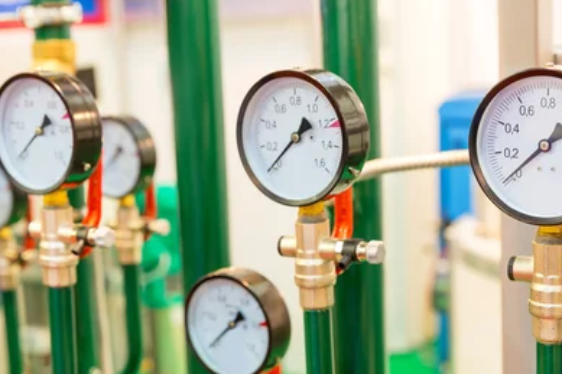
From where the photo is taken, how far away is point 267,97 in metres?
1.06

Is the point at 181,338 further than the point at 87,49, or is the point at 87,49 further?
the point at 87,49

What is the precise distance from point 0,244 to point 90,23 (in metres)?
1.93

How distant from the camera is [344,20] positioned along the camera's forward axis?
1.28m

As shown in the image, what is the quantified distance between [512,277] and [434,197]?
9.06ft

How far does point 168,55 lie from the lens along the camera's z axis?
4.49 ft

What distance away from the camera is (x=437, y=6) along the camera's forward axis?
3.55m

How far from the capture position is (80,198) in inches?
64.1

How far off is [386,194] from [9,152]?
2.42m

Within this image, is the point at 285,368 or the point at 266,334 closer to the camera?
the point at 266,334

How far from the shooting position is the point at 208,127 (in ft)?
4.47

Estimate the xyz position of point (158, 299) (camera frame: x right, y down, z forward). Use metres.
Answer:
(-0.32, 0.29, 2.64)

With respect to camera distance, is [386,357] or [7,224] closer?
[386,357]

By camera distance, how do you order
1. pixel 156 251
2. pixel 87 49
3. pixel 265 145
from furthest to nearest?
pixel 87 49, pixel 156 251, pixel 265 145

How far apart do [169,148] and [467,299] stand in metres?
1.72

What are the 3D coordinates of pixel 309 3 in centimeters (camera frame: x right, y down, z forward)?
(10, -61, 339)

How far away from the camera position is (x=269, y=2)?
11.2 ft

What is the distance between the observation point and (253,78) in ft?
11.5

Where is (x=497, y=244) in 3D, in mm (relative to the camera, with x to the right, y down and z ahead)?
(449, 120, 2074)

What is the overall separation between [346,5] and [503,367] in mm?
487

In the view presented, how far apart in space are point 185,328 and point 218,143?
266 mm

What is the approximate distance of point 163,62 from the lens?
3.59 metres

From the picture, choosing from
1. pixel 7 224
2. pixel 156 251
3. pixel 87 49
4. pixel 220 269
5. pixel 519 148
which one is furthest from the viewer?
pixel 87 49
